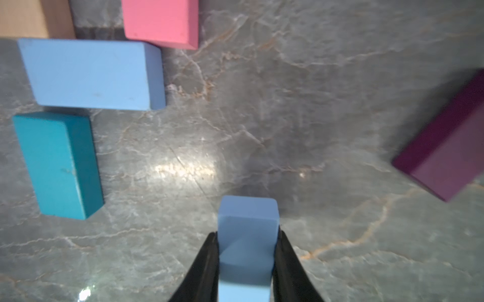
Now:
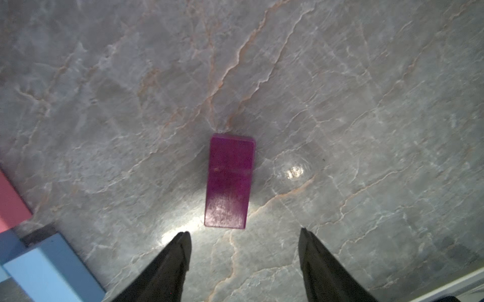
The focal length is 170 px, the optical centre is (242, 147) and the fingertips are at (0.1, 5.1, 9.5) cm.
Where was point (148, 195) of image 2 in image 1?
[345, 102]
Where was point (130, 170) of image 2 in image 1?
[351, 57]
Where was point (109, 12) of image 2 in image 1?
out of view
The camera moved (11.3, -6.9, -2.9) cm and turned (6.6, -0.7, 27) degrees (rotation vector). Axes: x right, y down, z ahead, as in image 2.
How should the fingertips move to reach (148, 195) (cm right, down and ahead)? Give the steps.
Match in image 1: (345, 102)
Lens distortion: small
With the camera's turn undone = (345, 102) rotated by (-6.6, 0.7, -27) degrees = (317, 81)
Disparity in x = 317 - 148 = 169 px
Pixels from centre = 317 - 242 = 75 px
Depth = (focal length * move right - pixels from centre * move ahead) / disparity = (170 * 11.3 - 75 * (-2.9)) / 169 = (1921 - (-217.5)) / 169 = 2138.5 / 169 = 12.7 cm
Right of the camera ≈ -7.1 cm
Down from the camera ≈ 3.3 cm
From the fingertips = (right, down, depth) - fingertips = (-7.1, 3.3, 12.7) - (0.1, 5.1, 9.5) = (-7.2, -1.8, 3.2) cm
Between the fingers? no
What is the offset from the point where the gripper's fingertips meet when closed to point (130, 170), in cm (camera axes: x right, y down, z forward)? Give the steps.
Match in image 1: (351, 57)
Lens distortion: small
With the camera's turn undone = (351, 57) rotated by (-6.6, 0.7, -27) degrees = (301, 43)
Disparity in x = 301 - 130 = 171 px
Pixels from centre = 301 - 242 = 59 px
Depth = (focal length * move right - pixels from centre * move ahead) / disparity = (170 * 11.3 - 59 * (-2.9)) / 171 = (1921 - (-171.1)) / 171 = 2092.1 / 171 = 12.2 cm
Right of the camera ≈ -8.0 cm
Down from the camera ≈ 1.5 cm
From the fingertips = (right, down, depth) - fingertips = (-8.0, 1.5, 12.2) - (0.1, 5.1, 9.5) = (-8.1, -3.6, 2.7) cm
Between the fingers? no
